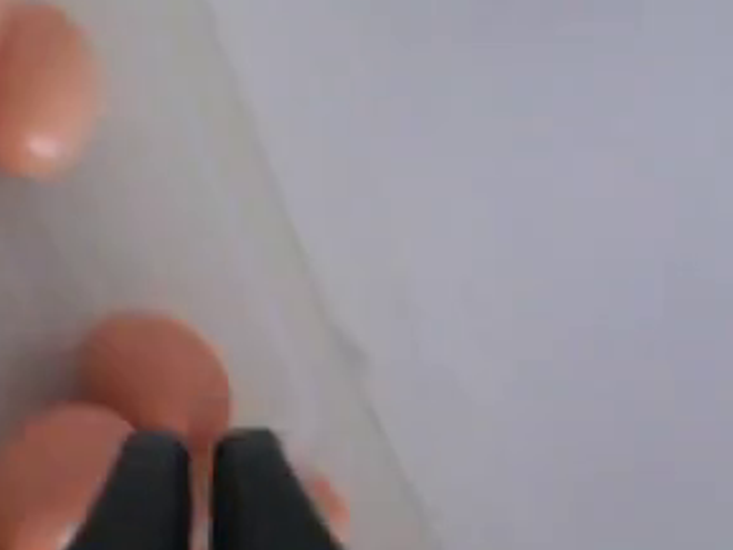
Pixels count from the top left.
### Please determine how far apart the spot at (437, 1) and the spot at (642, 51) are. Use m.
0.082

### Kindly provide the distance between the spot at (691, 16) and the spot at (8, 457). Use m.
0.291

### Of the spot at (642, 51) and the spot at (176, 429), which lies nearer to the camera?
spot at (176, 429)

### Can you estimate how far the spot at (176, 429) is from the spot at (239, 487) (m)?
0.285

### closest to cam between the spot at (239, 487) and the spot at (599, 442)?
spot at (239, 487)

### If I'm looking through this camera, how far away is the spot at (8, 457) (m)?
0.333

